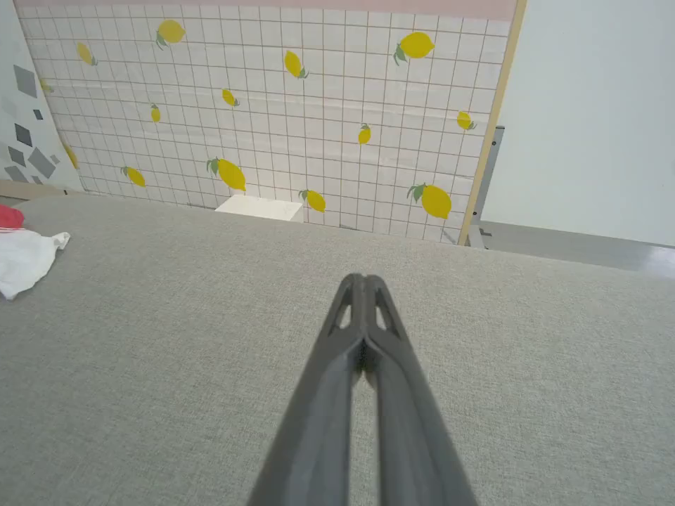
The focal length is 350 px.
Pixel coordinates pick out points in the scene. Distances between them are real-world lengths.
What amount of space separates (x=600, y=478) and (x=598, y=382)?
81 millimetres

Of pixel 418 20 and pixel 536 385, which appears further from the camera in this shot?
pixel 418 20

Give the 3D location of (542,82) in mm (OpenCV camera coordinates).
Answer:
(530, -440, 861)

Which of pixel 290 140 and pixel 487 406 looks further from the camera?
pixel 290 140

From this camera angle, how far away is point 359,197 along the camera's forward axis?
96.9 centimetres

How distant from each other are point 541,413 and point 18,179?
5.588 feet

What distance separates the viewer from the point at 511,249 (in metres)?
1.119

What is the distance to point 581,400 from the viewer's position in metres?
0.247

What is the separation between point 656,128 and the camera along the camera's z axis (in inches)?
33.26

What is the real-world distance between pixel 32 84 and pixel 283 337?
1.256 m

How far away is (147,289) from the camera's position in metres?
0.343

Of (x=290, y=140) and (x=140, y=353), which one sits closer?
(x=140, y=353)

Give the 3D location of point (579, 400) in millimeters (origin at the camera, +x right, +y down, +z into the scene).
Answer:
(180, 111, 248)

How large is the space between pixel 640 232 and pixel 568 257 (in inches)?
8.23

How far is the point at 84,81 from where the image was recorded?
976 mm

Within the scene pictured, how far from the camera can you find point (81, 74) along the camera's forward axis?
3.180 feet

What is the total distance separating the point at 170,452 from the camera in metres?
0.219

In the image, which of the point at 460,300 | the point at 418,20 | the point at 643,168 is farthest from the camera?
the point at 643,168

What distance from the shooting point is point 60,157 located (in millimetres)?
1152

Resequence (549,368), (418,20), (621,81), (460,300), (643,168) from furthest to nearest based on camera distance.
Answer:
(643,168), (621,81), (418,20), (460,300), (549,368)

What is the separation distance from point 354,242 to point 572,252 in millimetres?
974

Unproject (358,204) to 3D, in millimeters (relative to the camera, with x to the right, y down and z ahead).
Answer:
(64, -135, 979)

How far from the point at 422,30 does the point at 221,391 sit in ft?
2.577
